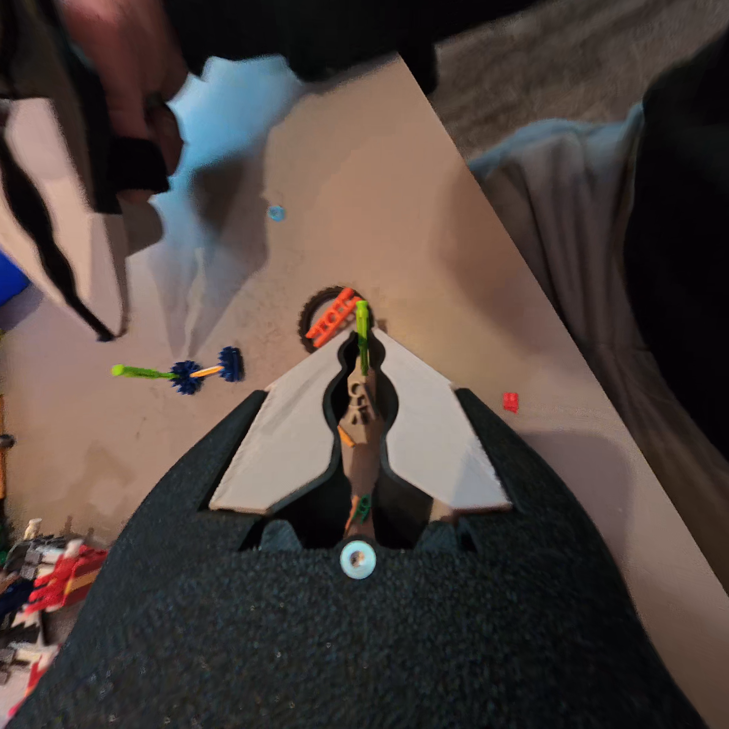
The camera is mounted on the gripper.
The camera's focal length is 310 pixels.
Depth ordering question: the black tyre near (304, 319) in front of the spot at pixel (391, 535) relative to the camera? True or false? false
